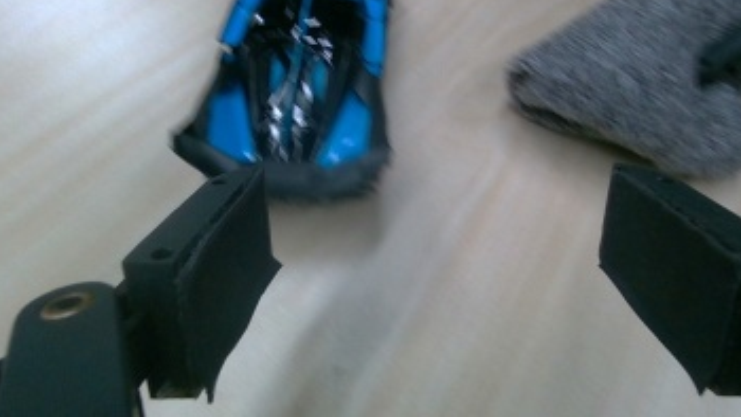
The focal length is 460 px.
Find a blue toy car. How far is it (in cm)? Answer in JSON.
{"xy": [291, 117], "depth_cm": 15.3}
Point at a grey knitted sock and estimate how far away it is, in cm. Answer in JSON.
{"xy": [602, 83], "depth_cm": 17.3}
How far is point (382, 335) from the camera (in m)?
0.149
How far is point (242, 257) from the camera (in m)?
0.080
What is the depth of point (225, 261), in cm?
7.4
